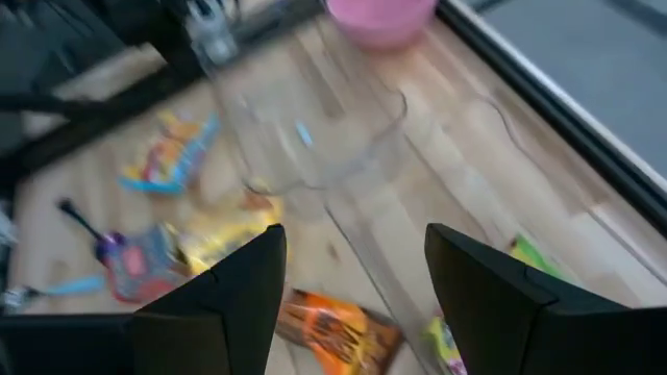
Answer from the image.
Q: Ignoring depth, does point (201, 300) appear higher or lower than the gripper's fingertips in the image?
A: Point (201, 300) is lower in the image.
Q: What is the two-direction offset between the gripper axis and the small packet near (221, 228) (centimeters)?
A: The in-plane displacement from the gripper axis to the small packet near (221, 228) amounts to 13.4 cm left and 12.1 cm down.
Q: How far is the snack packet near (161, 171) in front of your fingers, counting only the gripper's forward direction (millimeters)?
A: That'd be 328 mm.
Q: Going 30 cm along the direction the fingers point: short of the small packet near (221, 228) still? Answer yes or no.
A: No
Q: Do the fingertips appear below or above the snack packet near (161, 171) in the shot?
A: The fingertips appear below the snack packet near (161, 171) in the shot.
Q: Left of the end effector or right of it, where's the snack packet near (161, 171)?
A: Pretty sure it's left.
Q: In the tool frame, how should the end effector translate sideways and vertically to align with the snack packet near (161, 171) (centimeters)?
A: To line the gripper up with the snack packet near (161, 171) in its own frame, it should move 23.7 cm left and 8.1 cm down.
